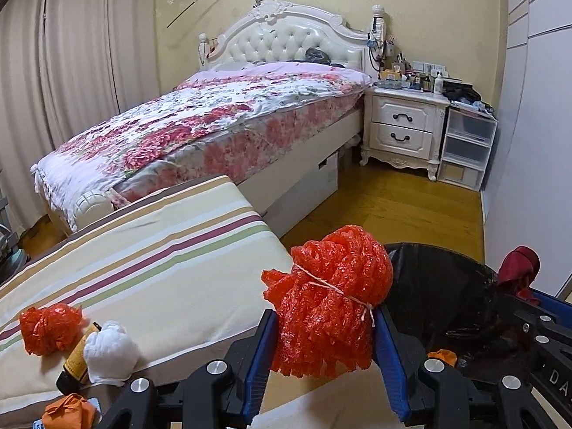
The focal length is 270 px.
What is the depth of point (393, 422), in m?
0.130
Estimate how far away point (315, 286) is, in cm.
11.3
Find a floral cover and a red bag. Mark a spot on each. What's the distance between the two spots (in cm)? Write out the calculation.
Floral cover: at (229, 123), depth ≈ 69.6 cm
Red bag: at (341, 276), depth ≈ 11.1 cm
Difference across the image ≈ 47.7 cm
Depth difference = 69.6 - 11.1 = 58.5 cm
Straight-line distance = √(difference across the image² + depth difference²) = √(47.7² + 58.5²) = 75.5 cm
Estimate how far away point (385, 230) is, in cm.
128.1
